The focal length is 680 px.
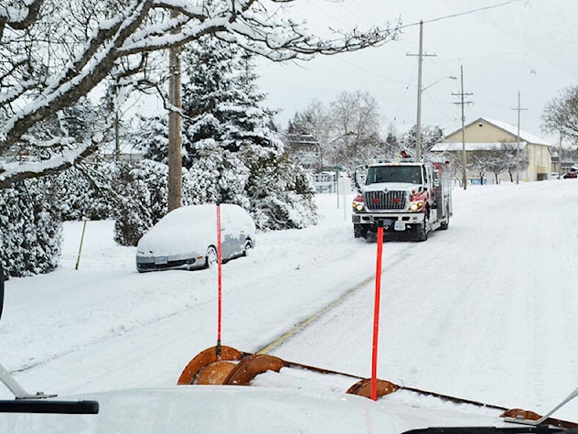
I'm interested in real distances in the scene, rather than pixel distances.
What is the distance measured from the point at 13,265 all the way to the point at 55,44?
5.87 m

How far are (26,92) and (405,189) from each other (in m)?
12.2

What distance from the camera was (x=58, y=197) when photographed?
1701 cm

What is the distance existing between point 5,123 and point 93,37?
203 cm

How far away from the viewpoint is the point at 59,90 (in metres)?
10.9

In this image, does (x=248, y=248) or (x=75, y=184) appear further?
(x=75, y=184)

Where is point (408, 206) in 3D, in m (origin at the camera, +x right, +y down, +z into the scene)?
(3.66, -0.32, 20.81)

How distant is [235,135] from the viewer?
108 ft

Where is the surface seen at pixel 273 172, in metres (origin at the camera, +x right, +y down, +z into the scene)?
(-0.60, -1.80, 27.68)

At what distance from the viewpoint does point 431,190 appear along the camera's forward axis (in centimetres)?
2228

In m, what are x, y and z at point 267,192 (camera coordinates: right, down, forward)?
(-0.86, -0.98, 27.55)

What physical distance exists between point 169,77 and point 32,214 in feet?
17.8

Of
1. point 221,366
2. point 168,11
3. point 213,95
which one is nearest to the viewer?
point 221,366

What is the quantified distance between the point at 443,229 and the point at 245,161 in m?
8.33

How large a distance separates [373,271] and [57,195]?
306 inches

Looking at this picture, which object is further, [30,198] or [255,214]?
[255,214]

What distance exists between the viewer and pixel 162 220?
16896 millimetres

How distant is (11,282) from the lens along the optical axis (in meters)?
15.2

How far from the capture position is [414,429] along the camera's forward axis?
6.55 ft

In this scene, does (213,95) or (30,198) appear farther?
(213,95)

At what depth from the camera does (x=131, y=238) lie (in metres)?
23.2

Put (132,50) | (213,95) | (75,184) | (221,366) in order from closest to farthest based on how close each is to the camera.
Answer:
(221,366)
(132,50)
(75,184)
(213,95)

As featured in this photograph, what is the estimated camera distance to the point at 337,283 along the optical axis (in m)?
13.5
